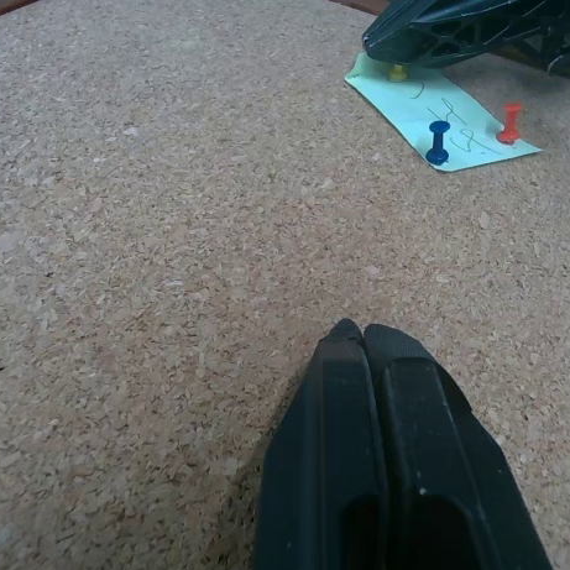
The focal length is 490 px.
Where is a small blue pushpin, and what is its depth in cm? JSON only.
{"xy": [437, 155], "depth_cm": 16.3}
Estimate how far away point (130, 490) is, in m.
0.08
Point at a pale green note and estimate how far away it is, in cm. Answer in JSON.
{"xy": [425, 98], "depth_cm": 19.4}
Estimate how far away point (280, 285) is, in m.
0.12
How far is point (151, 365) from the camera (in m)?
0.10
